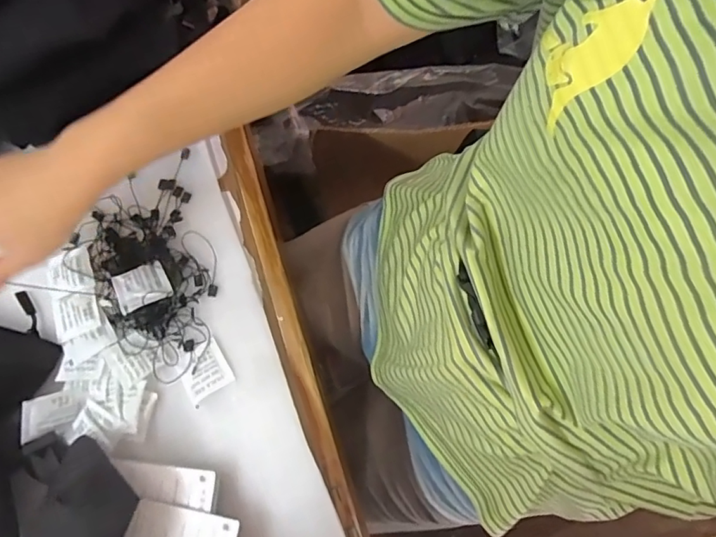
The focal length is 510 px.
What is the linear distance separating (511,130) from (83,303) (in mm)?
368

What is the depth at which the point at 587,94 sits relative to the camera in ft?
0.81

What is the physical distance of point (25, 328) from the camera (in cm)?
43.8

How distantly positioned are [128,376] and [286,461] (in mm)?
147

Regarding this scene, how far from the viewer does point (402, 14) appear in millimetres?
311

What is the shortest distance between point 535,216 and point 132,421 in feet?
1.12

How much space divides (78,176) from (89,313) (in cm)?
14.8

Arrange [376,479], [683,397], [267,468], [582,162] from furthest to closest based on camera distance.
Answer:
[376,479] → [267,468] → [582,162] → [683,397]

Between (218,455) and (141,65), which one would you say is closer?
(218,455)

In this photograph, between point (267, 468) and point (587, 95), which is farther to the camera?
point (267, 468)

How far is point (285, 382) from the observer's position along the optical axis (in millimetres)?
424

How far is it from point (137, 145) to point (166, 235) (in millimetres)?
127

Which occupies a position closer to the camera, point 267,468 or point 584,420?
point 584,420

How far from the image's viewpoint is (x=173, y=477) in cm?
38.4

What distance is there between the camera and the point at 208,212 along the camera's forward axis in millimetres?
462

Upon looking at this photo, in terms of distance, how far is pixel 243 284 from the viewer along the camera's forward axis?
1.465ft

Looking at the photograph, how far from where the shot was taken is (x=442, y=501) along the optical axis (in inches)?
18.17

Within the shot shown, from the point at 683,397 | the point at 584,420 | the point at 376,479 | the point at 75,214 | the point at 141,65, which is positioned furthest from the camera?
the point at 376,479

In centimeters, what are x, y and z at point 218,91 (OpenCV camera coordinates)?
(-9.5, -12.0, 34.5)

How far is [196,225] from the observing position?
45.8 centimetres

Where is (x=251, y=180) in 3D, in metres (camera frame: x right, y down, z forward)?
(-0.100, -0.082, 0.475)

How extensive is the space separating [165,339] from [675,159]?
379 millimetres

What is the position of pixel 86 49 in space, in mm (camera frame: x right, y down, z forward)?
(-210, -170, 395)
